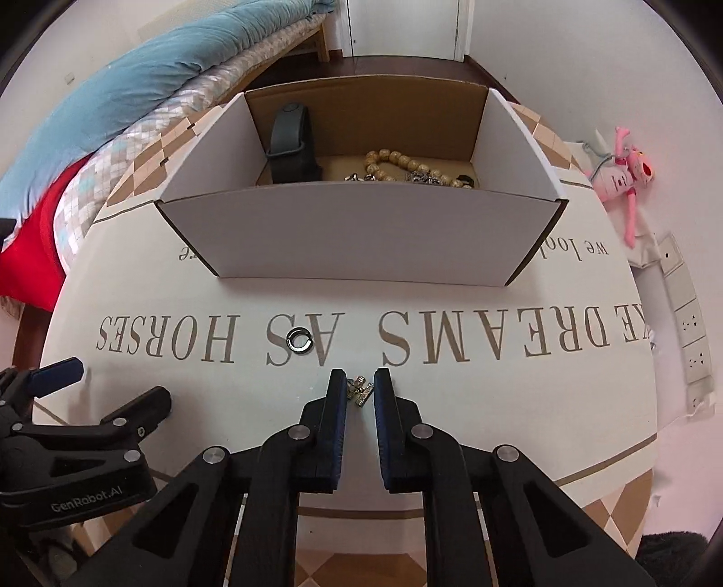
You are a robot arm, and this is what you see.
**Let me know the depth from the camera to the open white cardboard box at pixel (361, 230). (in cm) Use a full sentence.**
The depth at the open white cardboard box at pixel (361, 230) is 11.4 centimeters.

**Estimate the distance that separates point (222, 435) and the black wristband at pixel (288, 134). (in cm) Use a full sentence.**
The vector from point (222, 435) to the black wristband at pixel (288, 134) has a length of 17.5 centimeters.

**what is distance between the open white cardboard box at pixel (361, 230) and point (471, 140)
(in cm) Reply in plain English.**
Straight-line distance, the open white cardboard box at pixel (361, 230) to point (471, 140): 14.0 centimeters.

